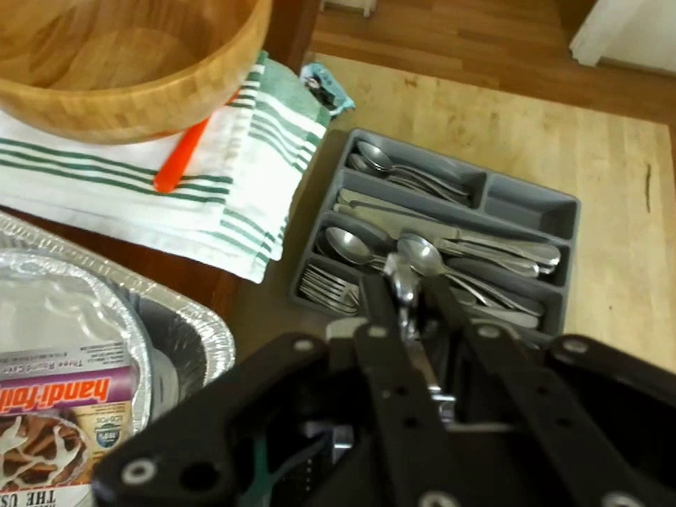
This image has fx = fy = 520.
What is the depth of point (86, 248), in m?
0.463
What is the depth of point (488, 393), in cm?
10.6
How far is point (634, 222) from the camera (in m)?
0.692
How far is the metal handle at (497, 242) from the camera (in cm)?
59.5
